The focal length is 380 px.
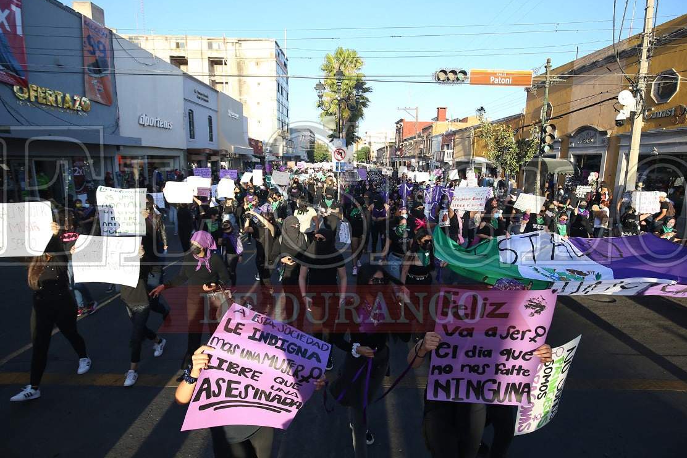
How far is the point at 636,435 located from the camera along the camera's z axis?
365cm

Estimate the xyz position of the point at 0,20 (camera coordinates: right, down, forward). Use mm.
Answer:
(-11905, -7252, 13392)

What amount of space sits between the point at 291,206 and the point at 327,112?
74.7 feet

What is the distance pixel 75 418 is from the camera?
3.93 m

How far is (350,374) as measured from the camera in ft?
10.2

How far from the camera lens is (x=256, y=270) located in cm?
949

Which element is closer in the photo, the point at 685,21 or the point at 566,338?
the point at 566,338

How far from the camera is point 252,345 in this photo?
266 centimetres

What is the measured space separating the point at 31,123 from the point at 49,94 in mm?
1595

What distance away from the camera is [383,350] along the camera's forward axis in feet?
10.7

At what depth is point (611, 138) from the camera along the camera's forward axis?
19.9 m

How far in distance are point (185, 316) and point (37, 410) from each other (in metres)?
2.19

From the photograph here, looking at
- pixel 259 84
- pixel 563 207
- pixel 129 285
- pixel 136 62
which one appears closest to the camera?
pixel 129 285

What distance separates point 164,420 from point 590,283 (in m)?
5.80

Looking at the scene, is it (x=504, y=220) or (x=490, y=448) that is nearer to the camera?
(x=490, y=448)

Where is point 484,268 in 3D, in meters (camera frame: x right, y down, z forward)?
(2.33, 0.65, 6.33)

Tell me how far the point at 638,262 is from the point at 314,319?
5324 millimetres

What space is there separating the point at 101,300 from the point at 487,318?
23.8 feet

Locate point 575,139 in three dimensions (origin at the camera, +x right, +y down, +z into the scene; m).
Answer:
(14.18, -5.44, 23.34)

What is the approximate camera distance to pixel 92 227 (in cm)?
819

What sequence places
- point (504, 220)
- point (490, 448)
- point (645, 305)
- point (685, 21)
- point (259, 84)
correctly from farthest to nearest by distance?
point (259, 84) → point (685, 21) → point (504, 220) → point (645, 305) → point (490, 448)

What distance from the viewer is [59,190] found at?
55.2 ft

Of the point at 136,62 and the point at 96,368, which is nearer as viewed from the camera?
the point at 96,368
